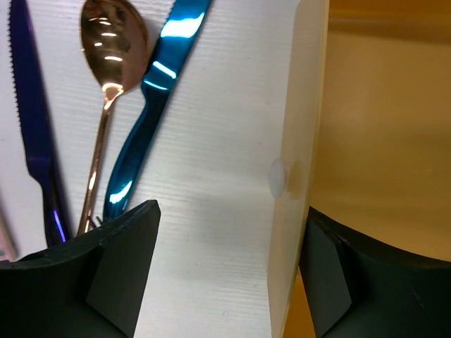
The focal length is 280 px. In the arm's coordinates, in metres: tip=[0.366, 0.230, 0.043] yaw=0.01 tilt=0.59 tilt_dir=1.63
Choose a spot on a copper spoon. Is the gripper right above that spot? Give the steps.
Copper spoon: pixel (115, 38)
Where the gripper would land: (225, 183)
Error right in the picture ≈ -0.055 m
Error up in the picture ≈ 0.087 m
Picture right, in the arm's axes = (cos(yaw), sin(yaw)) = (cos(0.01), sin(0.01)) = (1.000, 0.010)
Picture up, in the arm's axes = (-sin(yaw), cos(yaw)) = (-0.010, 1.000)
Move = error right * picture right + error up * picture up = -0.055 * (1.000, 0.010) + 0.087 * (-0.010, 1.000) = (-0.056, 0.086) m
Target = tip + move = (0.366, 0.230) + (-0.056, 0.086) = (0.310, 0.316) m
Length of the move = sqrt((-0.056)^2 + 0.086^2) = 0.103 m
Lined up (within 0.02 m)? 0.103 >= 0.02, so no
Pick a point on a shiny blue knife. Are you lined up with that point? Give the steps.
Shiny blue knife: pixel (179, 33)
Where the gripper would land: (225, 183)
Error right in the picture ≈ -0.026 m
Error up in the picture ≈ 0.092 m
Picture right, in the arm's axes = (cos(yaw), sin(yaw)) = (cos(0.01), sin(0.01)) = (1.000, 0.010)
Picture up, in the arm's axes = (-sin(yaw), cos(yaw)) = (-0.010, 1.000)
Move = error right * picture right + error up * picture up = -0.026 * (1.000, 0.010) + 0.092 * (-0.010, 1.000) = (-0.027, 0.092) m
Target = tip + move = (0.366, 0.230) + (-0.027, 0.092) = (0.339, 0.322) m
Length of the move = sqrt((-0.027)^2 + 0.092^2) = 0.096 m
Lined up (within 0.02 m)? 0.096 >= 0.02, so no
